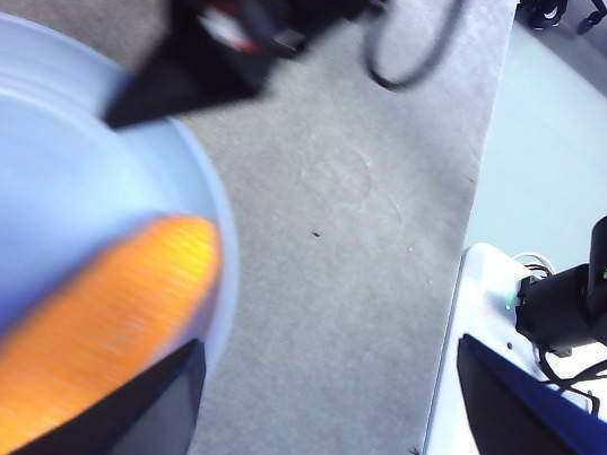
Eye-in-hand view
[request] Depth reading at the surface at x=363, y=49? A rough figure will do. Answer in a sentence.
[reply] From where the picture was taken, the surface at x=363, y=49 is about 0.48 m away.
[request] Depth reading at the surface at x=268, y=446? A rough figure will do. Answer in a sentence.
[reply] From where the picture was taken, the surface at x=268, y=446 is about 0.30 m away.
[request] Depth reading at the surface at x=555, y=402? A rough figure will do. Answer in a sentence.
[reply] From where the picture was taken, the surface at x=555, y=402 is about 0.09 m away.
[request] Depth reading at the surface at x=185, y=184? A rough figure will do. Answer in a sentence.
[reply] From where the picture was taken, the surface at x=185, y=184 is about 0.32 m away.
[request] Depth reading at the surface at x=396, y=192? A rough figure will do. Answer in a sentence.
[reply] From where the picture was taken, the surface at x=396, y=192 is about 0.43 m away.
